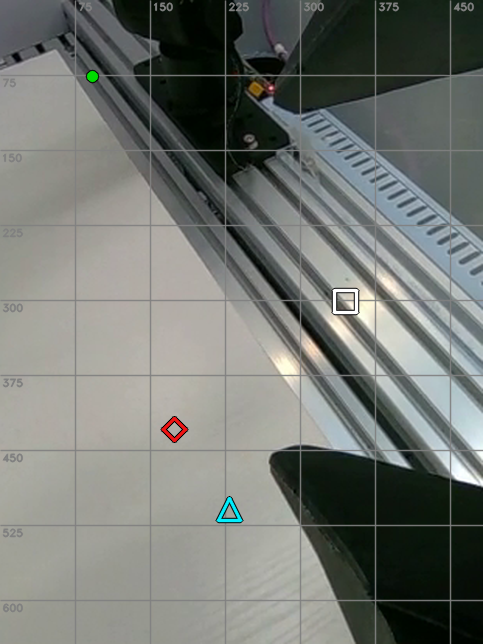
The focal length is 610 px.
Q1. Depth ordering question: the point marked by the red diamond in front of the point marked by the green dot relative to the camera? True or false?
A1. True.

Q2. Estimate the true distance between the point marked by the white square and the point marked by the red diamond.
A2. It comes to 0.14 m.

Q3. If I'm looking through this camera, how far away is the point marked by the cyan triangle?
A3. 0.34 m from the camera.

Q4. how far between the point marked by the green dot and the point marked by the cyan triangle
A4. My estimate is 0.49 m.

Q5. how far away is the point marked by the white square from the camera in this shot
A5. Approximately 0.41 m.

